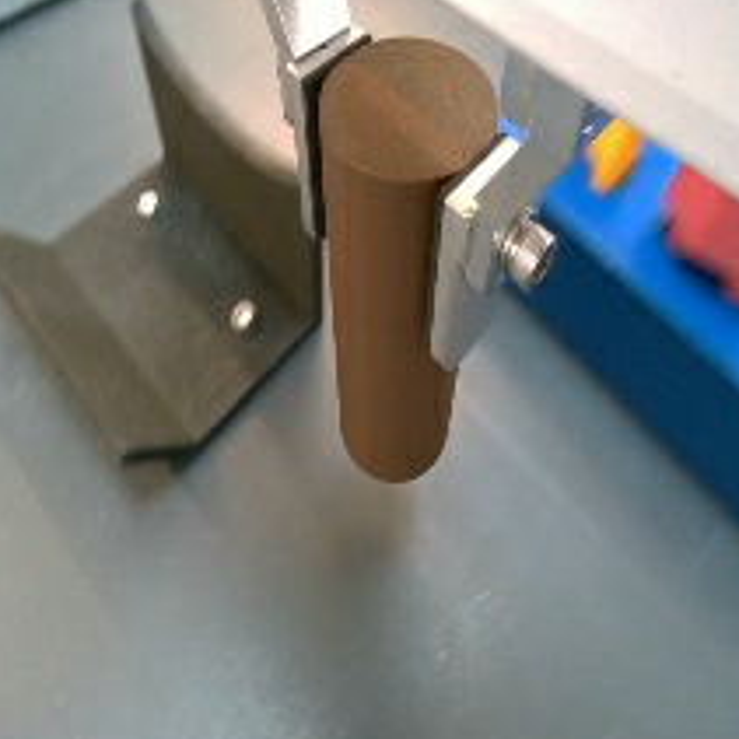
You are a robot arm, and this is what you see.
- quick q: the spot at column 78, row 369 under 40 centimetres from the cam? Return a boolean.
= True
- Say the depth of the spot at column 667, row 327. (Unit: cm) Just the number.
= 22.7
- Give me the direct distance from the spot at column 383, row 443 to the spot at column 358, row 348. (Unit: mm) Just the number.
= 34
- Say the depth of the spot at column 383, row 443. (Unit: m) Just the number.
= 0.174
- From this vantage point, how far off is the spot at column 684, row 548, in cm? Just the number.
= 23.6
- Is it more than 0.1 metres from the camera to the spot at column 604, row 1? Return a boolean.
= False
